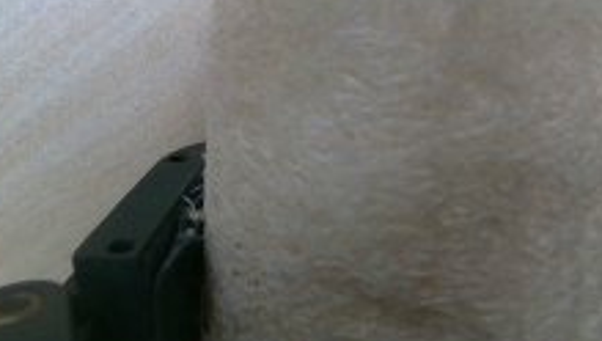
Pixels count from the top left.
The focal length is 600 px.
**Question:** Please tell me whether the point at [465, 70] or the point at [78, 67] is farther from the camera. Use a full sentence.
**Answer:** Comparing the point at [465, 70] with the point at [78, 67], the object at greater depth is the point at [78, 67].

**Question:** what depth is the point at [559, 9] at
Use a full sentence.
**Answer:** The camera is separated from the point at [559, 9] by 2.3 inches.

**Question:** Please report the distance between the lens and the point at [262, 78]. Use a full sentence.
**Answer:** The range from the camera to the point at [262, 78] is 2.6 inches.

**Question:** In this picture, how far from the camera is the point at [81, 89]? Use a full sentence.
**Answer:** The point at [81, 89] has a depth from the camera of 4.2 inches.

